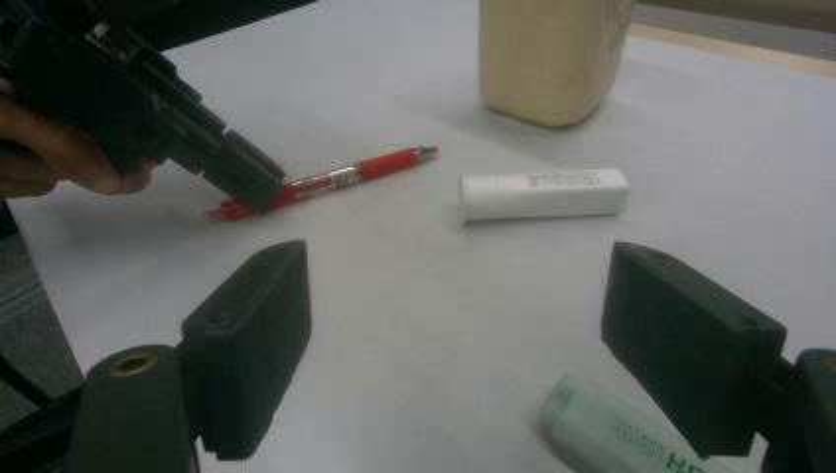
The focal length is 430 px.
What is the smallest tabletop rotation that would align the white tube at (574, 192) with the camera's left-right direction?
4 deg
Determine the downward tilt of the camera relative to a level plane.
44 deg
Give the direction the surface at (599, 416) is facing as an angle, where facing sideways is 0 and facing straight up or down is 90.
88 deg
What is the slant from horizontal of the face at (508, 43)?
87 deg
